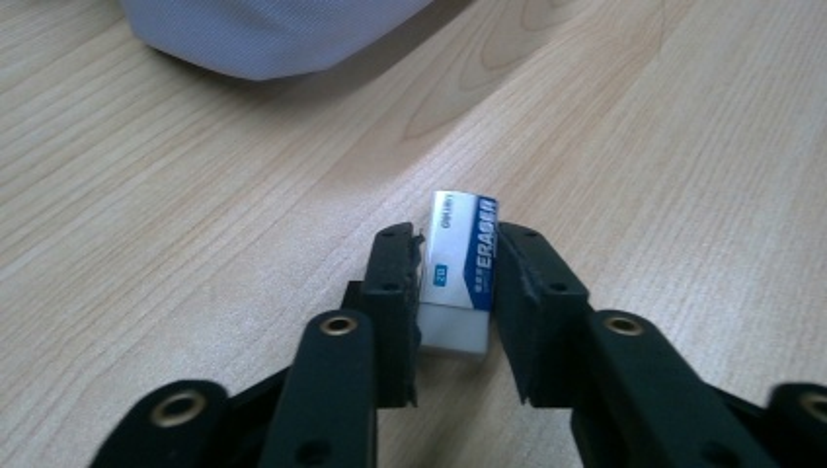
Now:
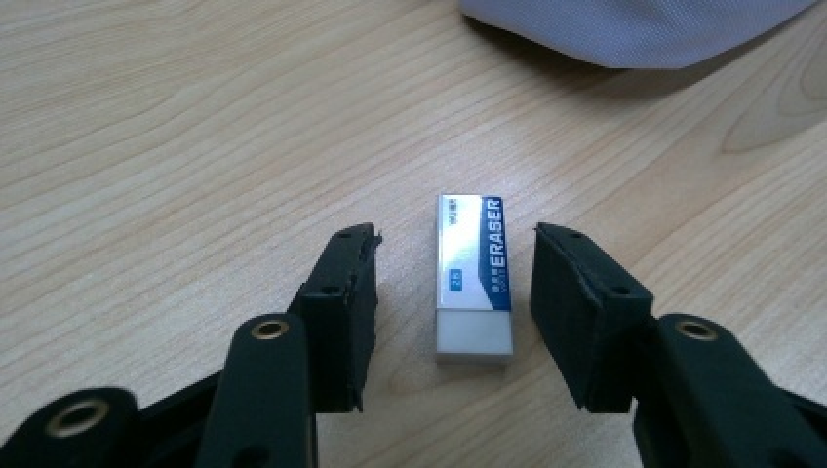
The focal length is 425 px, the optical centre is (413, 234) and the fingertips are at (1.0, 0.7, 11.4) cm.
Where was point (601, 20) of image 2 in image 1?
[226, 35]
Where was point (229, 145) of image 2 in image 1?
out of view
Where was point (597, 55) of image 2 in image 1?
[242, 69]
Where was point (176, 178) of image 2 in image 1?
out of view
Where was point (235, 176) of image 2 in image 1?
out of view
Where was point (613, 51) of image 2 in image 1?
[251, 64]
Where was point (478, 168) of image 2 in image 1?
[152, 210]
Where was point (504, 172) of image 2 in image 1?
[179, 209]
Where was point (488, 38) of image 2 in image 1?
[171, 61]
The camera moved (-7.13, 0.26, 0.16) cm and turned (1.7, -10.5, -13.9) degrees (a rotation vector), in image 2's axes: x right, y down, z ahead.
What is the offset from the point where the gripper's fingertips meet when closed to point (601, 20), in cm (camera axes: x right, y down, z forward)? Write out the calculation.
Match in image 1: (226, 35)
Lens distortion: small
Corrected for the turn = (226, 35) rotated by (-1.7, 10.5, 13.9) degrees = (361, 32)
Shift in x = 361 − 601 = -240 px
Pixels from centre = 361 − 413 = -52 px
Depth = (focal length × move right − pixels from centre × move ahead) / shift = (425 × (-7.13) − (-52) × 0.16) / (-240) = (-3030.25 − (-8.32)) / (-240) = -3021.93 / (-240) = 12.6 cm
Right of the camera = (x − centre x) × depth / focal length = (601 − 413) × 12.6 / 425 = 5.6 cm
Down from the camera = (y − centre y) × depth / focal length = (20 − 234) × 12.6 / 425 = -6.3 cm
Offset = (right, down, depth) − fingertips = (5.6, -6.3, 12.6) − (1.0, 0.7, 11.4) = (4.6, -7.0, 1.2) cm
Between the fingers? no
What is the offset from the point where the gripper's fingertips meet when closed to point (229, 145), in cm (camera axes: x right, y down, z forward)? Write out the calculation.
Match in image 1: out of view, so can't triangulate
Depth ≈ 14.0 cm
Right of the camera = (x − centre x) × depth / focal length = (229 − 413) × 14.0 / 425 = -6.1 cm
Down from the camera = (y − centre y) × depth / focal length = (145 − 234) × 14.0 / 425 = -2.9 cm
Offset = (right, down, depth) − fingertips = (-6.1, -2.9, 14.0) − (1.0, 0.7, 11.4) = (-7.1, -3.6, 2.6) cm
Between the fingers? no
